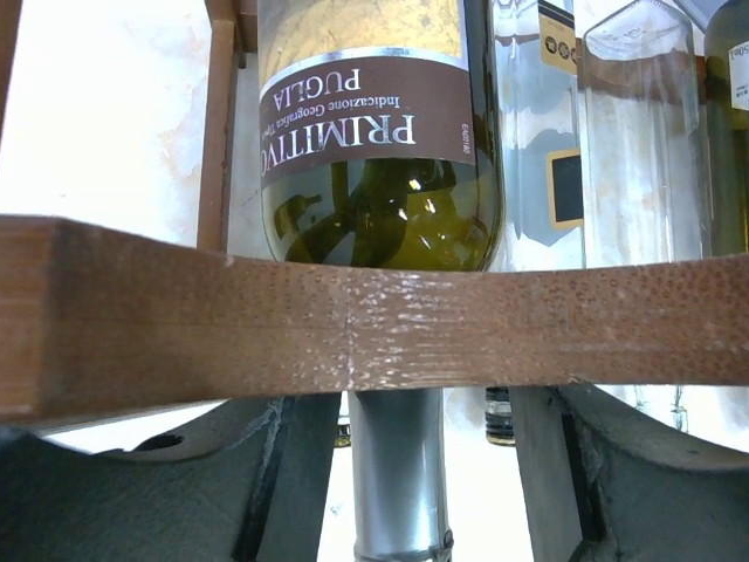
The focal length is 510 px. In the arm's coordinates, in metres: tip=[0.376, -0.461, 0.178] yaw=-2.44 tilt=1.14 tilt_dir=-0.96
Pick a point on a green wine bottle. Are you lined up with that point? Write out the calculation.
Green wine bottle: at (377, 141)
Spot straight below the gripper: (425, 346)
Gap right in the image ≈ -0.019 m
Gap up in the image ≈ 0.044 m
Image right, in the arm's axes = (cos(yaw), sin(yaw)) = (cos(-2.44), sin(-2.44)) = (-0.764, -0.645)
Image up, in the arm's axes = (-sin(yaw), cos(yaw)) = (0.645, -0.764)
Move = gap right × image right + gap up × image up = -0.019 × (-0.764, -0.645) + 0.044 × (0.645, -0.764) = (0.043, -0.021) m
Goal = tip + move = (0.376, -0.461) + (0.043, -0.021) = (0.419, -0.482) m
Length of the move = √(0.043² + (-0.021)²) = 0.048 m
Lined up (within 0.02 m)? 0.048 ≥ 0.02, so no
